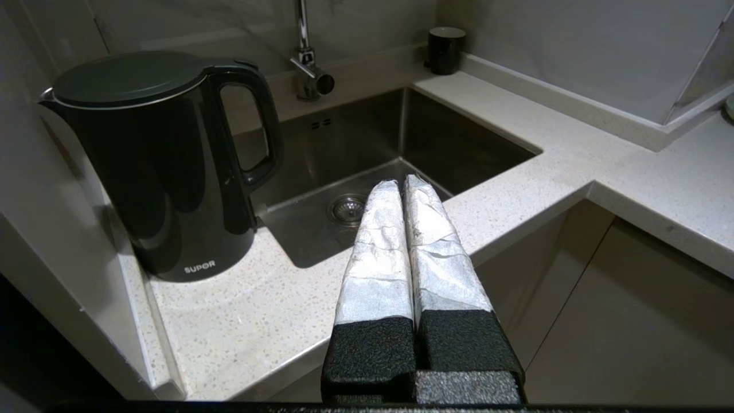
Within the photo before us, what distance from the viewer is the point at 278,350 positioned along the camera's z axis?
37.8 cm

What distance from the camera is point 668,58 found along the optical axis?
632 millimetres

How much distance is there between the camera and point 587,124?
769 millimetres

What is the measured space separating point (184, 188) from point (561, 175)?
57.2cm

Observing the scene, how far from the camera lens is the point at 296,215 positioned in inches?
34.72

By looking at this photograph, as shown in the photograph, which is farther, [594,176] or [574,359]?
[574,359]

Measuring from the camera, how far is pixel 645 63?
66.1 cm

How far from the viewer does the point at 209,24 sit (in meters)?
0.702

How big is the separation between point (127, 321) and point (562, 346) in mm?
880

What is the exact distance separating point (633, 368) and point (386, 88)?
797 mm

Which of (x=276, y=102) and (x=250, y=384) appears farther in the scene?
(x=276, y=102)

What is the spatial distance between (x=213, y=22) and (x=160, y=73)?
433 mm

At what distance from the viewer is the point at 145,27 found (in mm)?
646

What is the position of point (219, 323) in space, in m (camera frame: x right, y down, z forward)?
(-0.160, 0.121, 0.404)

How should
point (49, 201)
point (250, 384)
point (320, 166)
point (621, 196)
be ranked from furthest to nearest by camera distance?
point (320, 166) → point (621, 196) → point (250, 384) → point (49, 201)

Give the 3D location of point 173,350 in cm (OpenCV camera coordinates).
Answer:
(-19.8, 14.2, 37.8)

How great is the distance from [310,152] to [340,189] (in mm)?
132

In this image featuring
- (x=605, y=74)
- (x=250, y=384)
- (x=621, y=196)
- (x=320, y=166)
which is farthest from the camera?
(x=320, y=166)

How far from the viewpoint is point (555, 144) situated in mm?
709

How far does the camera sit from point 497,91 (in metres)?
0.893

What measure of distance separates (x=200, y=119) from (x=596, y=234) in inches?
26.35

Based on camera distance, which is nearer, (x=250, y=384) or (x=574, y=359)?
(x=250, y=384)

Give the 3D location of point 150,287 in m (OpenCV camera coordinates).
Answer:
(-0.250, 0.088, 0.429)
